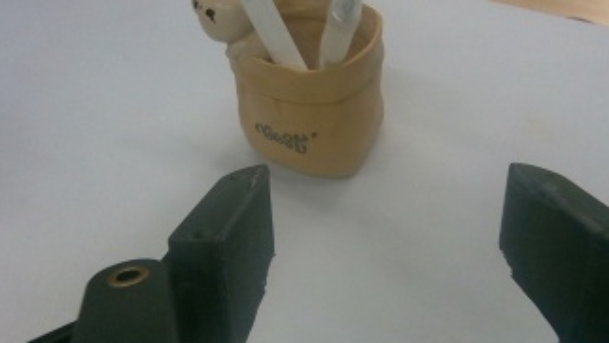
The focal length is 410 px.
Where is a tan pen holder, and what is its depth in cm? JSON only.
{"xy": [311, 110], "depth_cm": 19.9}
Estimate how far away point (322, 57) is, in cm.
18.2
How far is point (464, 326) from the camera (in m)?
0.188
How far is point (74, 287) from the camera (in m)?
0.208
